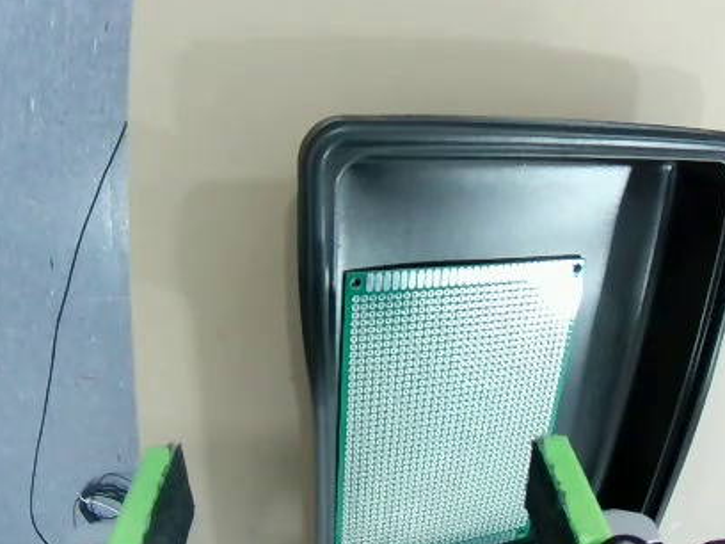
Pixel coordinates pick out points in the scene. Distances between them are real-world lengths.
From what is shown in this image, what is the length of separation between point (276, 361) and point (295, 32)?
0.091 metres

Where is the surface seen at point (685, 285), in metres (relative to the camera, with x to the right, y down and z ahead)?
(0.106, 0.005, 0.193)

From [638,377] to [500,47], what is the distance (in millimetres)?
129

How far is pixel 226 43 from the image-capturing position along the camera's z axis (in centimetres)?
14.7

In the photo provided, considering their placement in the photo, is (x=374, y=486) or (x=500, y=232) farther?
(x=374, y=486)

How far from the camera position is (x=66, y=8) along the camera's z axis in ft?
2.803

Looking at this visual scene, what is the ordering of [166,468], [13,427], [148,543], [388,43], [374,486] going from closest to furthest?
1. [148,543]
2. [166,468]
3. [388,43]
4. [374,486]
5. [13,427]

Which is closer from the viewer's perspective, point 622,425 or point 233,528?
point 233,528

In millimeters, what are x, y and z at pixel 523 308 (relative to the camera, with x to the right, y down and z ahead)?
(51, 12, 200)

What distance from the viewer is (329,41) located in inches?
6.06

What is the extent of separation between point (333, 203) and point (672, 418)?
5.71 inches

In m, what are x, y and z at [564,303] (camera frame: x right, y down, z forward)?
(0.066, 0.010, 0.204)

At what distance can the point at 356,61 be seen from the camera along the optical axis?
0.517 feet

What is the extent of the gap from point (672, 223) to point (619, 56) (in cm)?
5.9

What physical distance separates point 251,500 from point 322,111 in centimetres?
12.4

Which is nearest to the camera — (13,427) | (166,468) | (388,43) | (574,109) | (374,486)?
(166,468)

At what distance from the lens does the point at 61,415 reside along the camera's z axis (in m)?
1.096

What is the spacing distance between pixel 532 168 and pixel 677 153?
0.142ft

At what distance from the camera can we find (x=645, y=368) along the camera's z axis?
21.3 cm

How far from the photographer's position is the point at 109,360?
108.5 centimetres

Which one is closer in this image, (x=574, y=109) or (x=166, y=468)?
(x=166, y=468)

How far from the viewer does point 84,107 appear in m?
0.921

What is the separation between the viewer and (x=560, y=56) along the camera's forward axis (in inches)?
6.83
